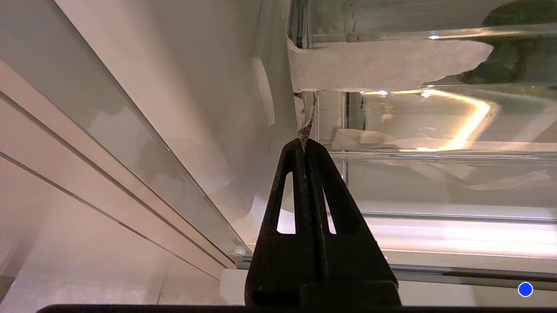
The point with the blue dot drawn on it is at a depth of 0.210 meters.
